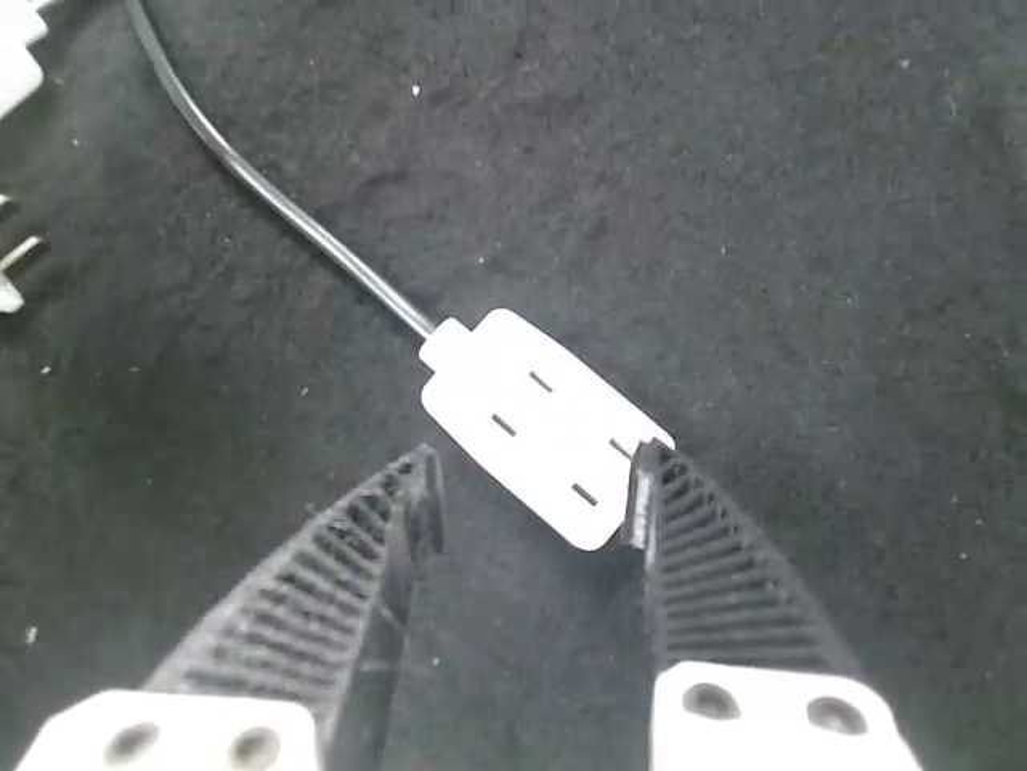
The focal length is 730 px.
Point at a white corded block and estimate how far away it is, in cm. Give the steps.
Position in the image: (539, 421)
Endpoints: (489, 473), (582, 362)
Size in pixels = √((582 − 489)² + (473 − 362)²) = 145 px
Real size ≈ 2.9 cm
Distance = focal length × real size / size in pixels = 730 × 2.9 / 145 = 14.6 cm
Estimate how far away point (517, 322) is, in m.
0.151
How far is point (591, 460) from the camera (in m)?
0.144
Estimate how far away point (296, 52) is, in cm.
18.1
